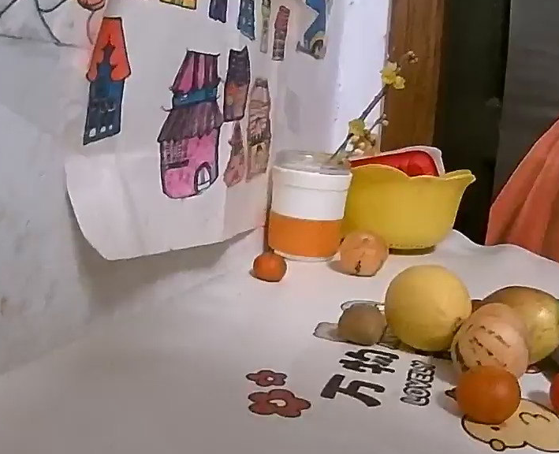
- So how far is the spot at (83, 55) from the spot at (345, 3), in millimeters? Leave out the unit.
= 593
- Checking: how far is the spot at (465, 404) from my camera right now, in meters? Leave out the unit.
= 0.270
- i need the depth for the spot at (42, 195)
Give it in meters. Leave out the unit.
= 0.302
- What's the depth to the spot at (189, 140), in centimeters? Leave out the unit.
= 43.3
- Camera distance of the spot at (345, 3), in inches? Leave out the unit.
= 32.4
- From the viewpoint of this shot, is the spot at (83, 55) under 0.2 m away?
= No
